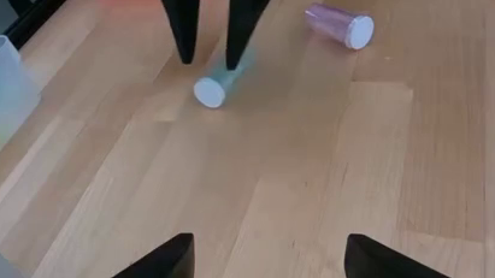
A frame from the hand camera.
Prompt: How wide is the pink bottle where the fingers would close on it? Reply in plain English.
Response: The true width of the pink bottle is 2.4 cm.

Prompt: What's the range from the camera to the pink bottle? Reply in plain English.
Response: The pink bottle sits 33.4 cm from the camera.

